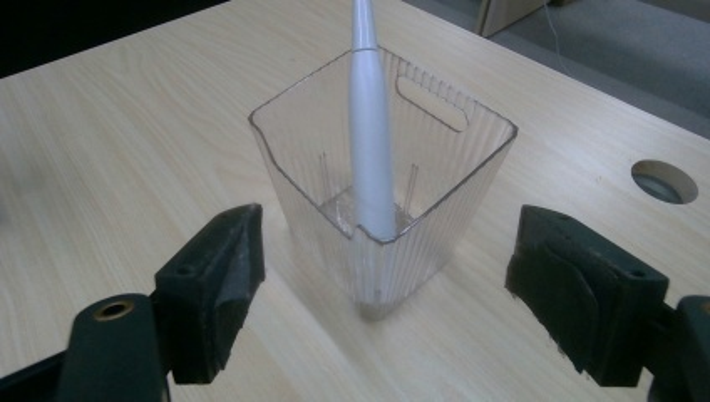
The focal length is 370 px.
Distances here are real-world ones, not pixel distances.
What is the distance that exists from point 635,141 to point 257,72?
0.386m

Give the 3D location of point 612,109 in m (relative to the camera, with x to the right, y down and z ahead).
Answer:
(0.259, -0.092, 0.363)

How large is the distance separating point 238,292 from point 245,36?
1.480 feet

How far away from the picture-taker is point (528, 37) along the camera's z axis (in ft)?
4.956

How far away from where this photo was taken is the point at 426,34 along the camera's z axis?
0.456 meters

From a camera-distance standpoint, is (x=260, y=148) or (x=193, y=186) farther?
(x=193, y=186)

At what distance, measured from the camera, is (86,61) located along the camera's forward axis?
42.3 centimetres

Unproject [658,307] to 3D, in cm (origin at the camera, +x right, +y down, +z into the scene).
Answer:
(5.5, 1.9, 6.5)

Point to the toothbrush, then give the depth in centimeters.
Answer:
[370,158], 20.8 centimeters

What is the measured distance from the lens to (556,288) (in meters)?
0.082

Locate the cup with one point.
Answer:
(394, 208)

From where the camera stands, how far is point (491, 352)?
22.0 cm

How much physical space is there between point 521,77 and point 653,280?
38.7 centimetres

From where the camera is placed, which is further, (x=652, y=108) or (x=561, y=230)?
(x=652, y=108)

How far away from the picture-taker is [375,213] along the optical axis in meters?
0.208

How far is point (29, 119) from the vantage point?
14.07 inches

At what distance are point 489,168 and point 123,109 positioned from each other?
0.364m

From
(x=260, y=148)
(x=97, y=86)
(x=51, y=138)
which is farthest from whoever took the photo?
(x=97, y=86)

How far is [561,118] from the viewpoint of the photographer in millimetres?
355
